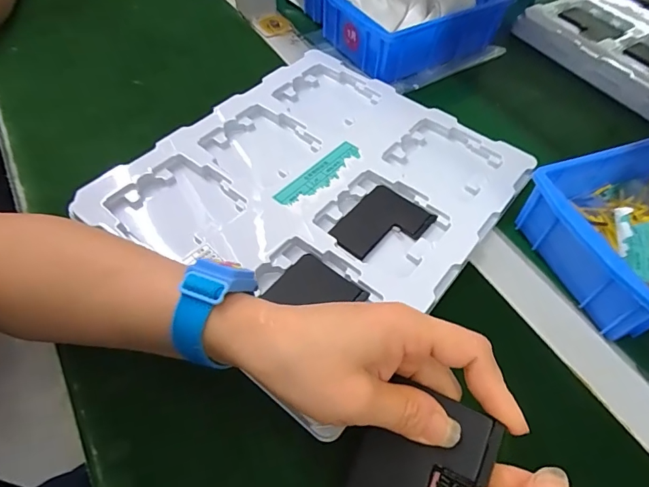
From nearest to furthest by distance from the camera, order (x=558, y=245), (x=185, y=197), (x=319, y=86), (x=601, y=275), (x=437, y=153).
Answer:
(x=601, y=275), (x=558, y=245), (x=185, y=197), (x=437, y=153), (x=319, y=86)

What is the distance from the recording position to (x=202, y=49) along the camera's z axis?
0.507 metres

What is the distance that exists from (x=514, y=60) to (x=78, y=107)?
1.786 ft

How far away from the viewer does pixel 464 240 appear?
0.350 m

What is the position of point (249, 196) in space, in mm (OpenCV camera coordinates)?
(-64, -40, 367)

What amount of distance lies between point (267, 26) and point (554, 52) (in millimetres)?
363

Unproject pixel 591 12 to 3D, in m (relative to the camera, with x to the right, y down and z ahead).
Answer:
(0.360, -0.312, 0.581)

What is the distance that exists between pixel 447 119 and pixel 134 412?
382 mm

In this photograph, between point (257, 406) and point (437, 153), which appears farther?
point (437, 153)

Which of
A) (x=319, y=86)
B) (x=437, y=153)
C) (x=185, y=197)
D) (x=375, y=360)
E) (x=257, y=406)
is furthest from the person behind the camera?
(x=319, y=86)

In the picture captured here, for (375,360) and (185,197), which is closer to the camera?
(375,360)

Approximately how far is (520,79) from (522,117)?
0.354ft

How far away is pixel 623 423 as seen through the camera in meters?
0.286

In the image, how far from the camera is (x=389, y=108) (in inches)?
17.70

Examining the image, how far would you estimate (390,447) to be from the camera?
0.216 metres

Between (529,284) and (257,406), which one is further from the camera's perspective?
(529,284)

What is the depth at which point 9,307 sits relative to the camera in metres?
0.250

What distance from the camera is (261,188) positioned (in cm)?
37.7

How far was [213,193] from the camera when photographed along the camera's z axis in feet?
1.267

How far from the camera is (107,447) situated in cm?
25.9

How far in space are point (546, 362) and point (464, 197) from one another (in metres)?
0.154

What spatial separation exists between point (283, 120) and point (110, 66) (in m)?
0.219

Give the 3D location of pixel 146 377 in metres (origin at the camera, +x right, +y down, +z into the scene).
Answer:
(-0.119, 0.090, 0.287)
